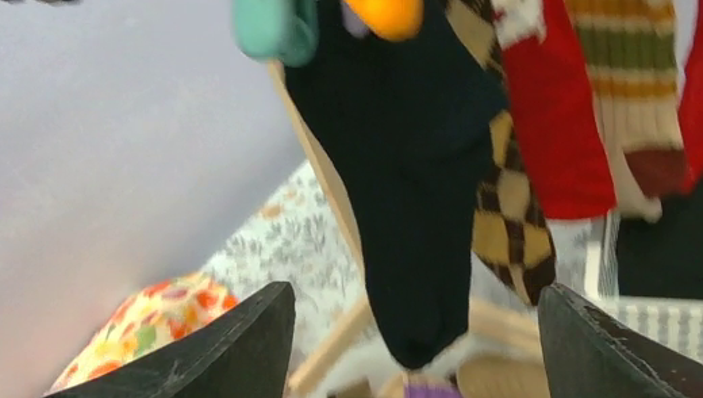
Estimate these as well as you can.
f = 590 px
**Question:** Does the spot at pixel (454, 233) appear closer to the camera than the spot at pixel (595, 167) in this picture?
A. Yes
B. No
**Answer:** A. Yes

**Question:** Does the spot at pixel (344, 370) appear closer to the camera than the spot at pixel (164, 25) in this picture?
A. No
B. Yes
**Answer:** B. Yes

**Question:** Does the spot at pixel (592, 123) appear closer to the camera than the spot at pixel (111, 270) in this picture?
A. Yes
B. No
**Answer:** A. Yes

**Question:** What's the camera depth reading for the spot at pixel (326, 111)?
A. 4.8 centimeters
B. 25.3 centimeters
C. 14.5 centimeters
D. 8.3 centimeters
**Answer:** B. 25.3 centimeters

